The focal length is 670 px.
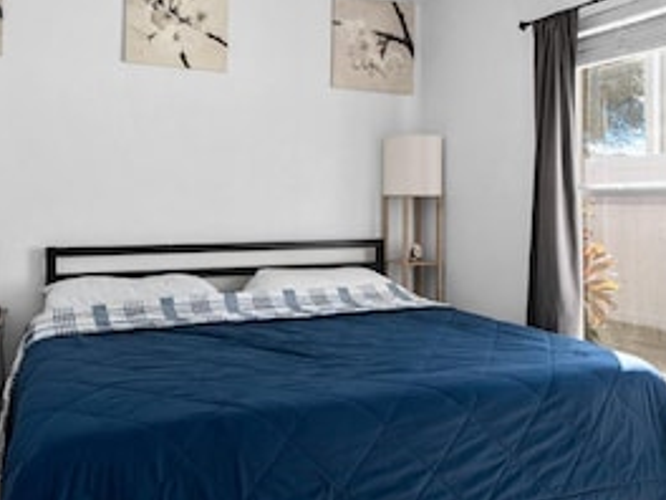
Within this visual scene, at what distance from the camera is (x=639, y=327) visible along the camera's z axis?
3.25 meters

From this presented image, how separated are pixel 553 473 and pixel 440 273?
2230 millimetres

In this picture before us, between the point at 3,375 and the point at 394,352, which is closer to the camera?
the point at 394,352

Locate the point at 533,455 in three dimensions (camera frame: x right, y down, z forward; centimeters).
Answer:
(60, 61, 214)

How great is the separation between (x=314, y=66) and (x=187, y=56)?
83cm

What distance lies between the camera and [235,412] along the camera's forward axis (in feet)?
6.05

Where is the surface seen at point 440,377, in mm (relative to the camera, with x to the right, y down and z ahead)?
(331, 393, 2190)

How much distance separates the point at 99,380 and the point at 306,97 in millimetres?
2570

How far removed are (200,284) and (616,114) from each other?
226cm

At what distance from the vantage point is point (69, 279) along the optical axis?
3482 millimetres

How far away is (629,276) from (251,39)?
2.49 m

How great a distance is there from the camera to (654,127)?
3061 mm

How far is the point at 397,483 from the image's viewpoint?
6.39ft

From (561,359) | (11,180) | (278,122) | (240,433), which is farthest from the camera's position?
(278,122)

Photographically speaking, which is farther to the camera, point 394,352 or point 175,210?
point 175,210

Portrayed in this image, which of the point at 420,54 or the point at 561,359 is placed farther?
the point at 420,54

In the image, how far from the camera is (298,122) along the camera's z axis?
4.20m

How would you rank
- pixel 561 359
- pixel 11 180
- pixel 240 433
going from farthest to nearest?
pixel 11 180, pixel 561 359, pixel 240 433

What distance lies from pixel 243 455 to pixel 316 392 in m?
0.33

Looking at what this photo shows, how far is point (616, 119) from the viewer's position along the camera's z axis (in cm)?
325

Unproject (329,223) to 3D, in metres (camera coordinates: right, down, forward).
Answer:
(-0.04, -0.19, 4.33)

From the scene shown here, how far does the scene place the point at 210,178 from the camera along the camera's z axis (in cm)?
396

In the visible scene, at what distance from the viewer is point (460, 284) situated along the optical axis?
4.25m
